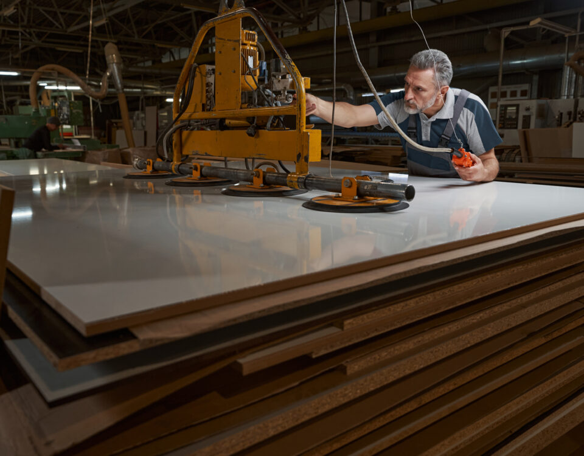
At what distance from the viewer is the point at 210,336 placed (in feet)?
2.47

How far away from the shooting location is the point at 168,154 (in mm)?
2938

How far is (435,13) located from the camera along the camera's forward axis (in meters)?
6.57

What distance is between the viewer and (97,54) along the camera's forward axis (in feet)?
46.1

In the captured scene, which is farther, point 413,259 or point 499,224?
point 499,224

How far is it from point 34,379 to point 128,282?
0.65ft

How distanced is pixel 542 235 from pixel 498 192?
2.55ft

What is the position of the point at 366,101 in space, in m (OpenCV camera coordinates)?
(1.38, -2.35, 8.78)

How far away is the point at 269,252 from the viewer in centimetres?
101

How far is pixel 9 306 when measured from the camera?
81 cm

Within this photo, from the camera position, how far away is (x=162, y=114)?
8.82m

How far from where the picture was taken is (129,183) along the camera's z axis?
2256 mm

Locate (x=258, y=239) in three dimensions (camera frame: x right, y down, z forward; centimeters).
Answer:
(-8, 3, 113)

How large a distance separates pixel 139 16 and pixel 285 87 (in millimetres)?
9624

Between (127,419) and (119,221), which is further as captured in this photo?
(119,221)

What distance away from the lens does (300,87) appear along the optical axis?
1825 mm

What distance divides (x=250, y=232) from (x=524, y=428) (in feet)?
3.14

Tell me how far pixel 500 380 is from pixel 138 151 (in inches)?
203

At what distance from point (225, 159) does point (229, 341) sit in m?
2.04

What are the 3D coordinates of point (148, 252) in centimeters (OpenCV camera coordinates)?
(-31, 5, 101)

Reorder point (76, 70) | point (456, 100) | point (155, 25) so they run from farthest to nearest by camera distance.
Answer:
point (76, 70)
point (155, 25)
point (456, 100)

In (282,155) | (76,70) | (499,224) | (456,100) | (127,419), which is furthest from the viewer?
(76,70)

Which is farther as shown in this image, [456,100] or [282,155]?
[456,100]
